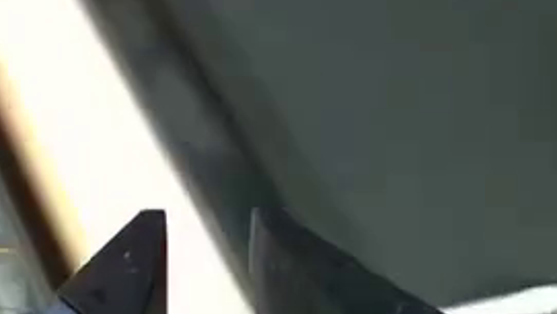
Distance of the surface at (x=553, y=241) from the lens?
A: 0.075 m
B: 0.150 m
B
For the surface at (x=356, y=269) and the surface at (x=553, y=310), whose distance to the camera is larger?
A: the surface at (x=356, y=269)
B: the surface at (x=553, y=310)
B
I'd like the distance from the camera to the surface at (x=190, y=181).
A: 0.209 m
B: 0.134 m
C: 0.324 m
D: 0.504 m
A
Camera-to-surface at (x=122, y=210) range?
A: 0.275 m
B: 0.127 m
A
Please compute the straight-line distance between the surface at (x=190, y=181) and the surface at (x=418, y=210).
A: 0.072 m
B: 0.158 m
A
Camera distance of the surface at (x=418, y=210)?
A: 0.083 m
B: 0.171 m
B
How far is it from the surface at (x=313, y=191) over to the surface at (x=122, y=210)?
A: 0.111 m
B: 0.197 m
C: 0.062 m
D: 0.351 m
A
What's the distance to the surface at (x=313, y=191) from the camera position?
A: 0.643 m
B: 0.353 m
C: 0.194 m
C
